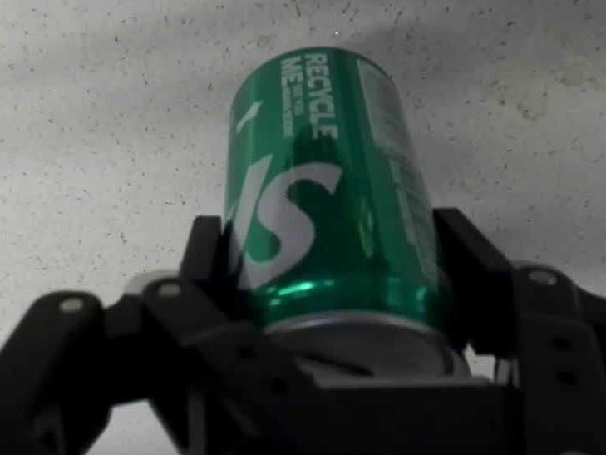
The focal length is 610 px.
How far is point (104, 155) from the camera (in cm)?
37.5
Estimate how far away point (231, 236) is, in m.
0.151
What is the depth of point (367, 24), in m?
0.318
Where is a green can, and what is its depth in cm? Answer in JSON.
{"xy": [331, 254], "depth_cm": 13.0}
